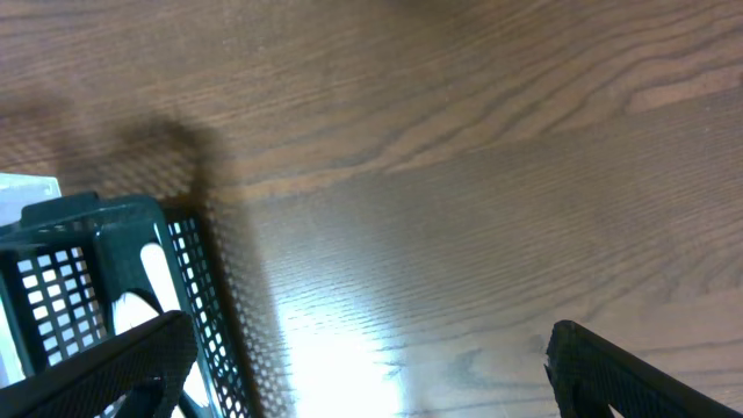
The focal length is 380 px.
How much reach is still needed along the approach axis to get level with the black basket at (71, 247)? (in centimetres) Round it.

20 cm

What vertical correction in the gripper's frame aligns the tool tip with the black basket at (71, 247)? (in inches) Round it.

down: 4 in

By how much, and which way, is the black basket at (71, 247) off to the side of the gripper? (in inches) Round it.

left: 10 in

